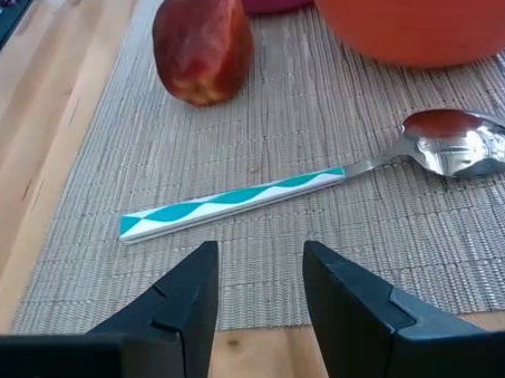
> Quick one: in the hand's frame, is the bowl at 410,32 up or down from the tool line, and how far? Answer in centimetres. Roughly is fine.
In the tool frame, the vertical correction needed to align with the bowl at 410,32 is 7 cm up.
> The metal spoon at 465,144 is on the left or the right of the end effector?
It's right for the metal spoon at 465,144.
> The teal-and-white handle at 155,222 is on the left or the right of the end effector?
It's left for the teal-and-white handle at 155,222.
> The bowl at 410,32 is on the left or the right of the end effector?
It's right for the bowl at 410,32.
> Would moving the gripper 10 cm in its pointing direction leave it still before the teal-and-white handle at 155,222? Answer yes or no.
No.
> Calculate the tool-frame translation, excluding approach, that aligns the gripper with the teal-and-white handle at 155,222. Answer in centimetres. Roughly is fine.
It's 5 cm left and 2 cm down.
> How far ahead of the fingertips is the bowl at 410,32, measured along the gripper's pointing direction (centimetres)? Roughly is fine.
About 8 cm along the axis.
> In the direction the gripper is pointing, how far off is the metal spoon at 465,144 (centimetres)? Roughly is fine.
The metal spoon at 465,144 is 6 cm ahead.
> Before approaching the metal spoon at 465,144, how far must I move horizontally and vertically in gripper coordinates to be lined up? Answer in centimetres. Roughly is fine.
The gripper should go 9 cm right and 2 cm up.
